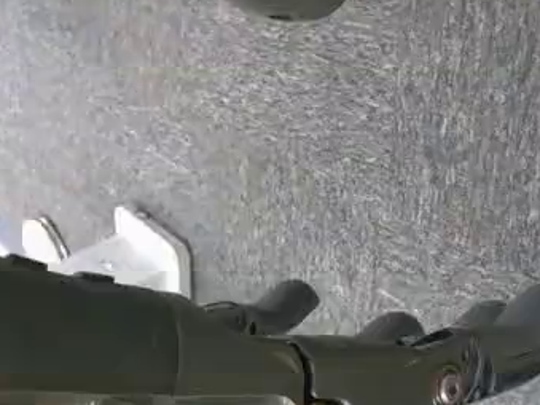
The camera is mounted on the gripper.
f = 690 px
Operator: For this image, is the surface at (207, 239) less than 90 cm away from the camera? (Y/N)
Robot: N.
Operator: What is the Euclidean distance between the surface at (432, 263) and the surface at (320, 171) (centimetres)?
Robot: 24.1 cm.
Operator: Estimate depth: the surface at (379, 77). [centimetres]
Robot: 89.7 cm.
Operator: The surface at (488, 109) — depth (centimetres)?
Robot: 76.2 cm.
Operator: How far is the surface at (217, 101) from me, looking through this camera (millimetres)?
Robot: 1237 mm.
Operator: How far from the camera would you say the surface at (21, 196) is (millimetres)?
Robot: 2307 mm.
